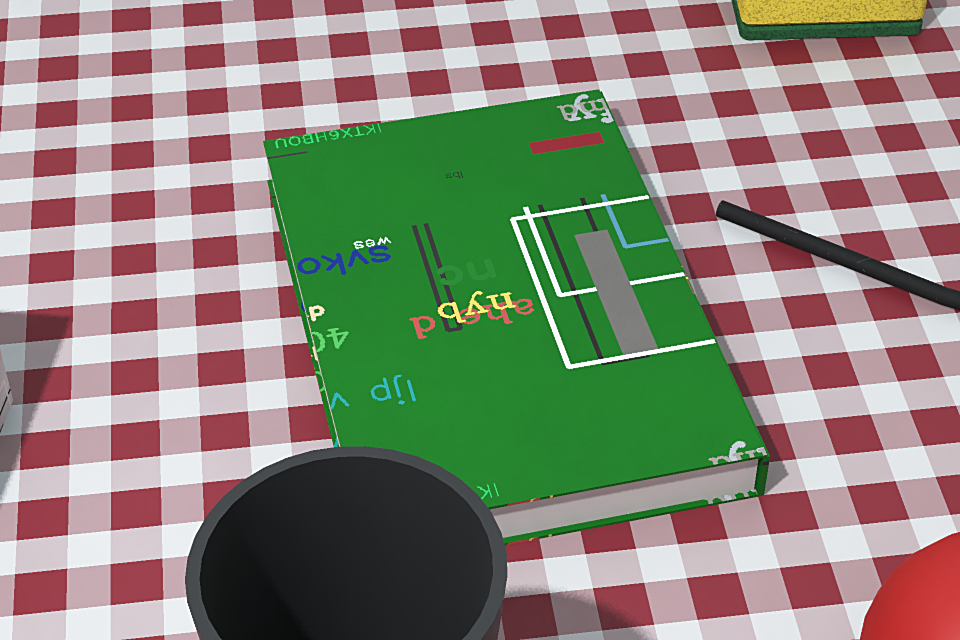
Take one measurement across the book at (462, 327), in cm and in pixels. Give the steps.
True span ~ 11.8 cm
Edge pixels: (311, 357), (690, 284)
Span in the image = sqrt((690 - 311)**2 + (357 - 284)**2) = 386 px
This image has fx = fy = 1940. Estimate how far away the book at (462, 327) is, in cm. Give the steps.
Distance = focal length * true span / span in the image = 1940 * 11.8 / 386 = 59.3 cm
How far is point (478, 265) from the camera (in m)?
0.60
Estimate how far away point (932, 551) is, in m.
0.47
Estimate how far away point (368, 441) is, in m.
0.55
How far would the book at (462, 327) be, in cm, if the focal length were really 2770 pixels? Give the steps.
Distance = focal length * true span / span in the image = 2770 * 11.8 / 386 = 84.7 cm
